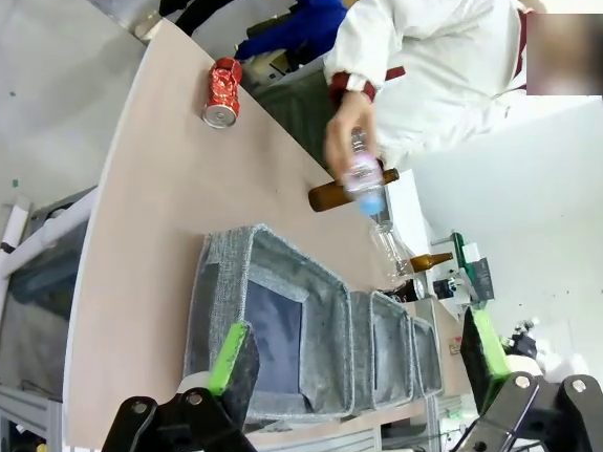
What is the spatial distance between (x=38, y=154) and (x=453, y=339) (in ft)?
7.857

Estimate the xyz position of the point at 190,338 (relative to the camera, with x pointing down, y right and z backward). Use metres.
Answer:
(0.131, -0.129, -0.417)

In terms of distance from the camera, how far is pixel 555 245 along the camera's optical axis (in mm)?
3123

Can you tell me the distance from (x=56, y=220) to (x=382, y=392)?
80.9 cm

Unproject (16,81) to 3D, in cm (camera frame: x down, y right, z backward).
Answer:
(-51.0, -100.0, -99.8)

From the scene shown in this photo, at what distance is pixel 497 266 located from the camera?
3.383 meters

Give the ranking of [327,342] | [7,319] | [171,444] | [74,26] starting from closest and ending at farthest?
[171,444], [327,342], [7,319], [74,26]

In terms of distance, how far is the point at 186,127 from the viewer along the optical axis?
1.719ft

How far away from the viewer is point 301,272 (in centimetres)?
57.7

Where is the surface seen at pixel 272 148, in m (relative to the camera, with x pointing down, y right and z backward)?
(-0.152, -0.057, -0.734)

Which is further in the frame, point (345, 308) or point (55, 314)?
point (55, 314)

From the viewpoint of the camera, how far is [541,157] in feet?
9.089

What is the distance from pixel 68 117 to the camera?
1192mm

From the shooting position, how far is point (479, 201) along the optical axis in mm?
3214

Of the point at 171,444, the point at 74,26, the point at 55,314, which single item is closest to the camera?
the point at 171,444

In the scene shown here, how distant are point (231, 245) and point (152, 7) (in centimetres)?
181.5

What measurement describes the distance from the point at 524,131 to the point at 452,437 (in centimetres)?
235.4

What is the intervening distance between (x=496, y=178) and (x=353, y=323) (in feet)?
9.593

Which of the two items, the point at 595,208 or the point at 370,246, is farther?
the point at 595,208

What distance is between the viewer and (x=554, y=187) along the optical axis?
114.74 inches

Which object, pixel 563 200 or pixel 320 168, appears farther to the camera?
pixel 563 200

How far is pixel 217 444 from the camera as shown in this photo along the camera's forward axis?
0.078 metres

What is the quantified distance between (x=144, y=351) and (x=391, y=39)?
68.9 centimetres
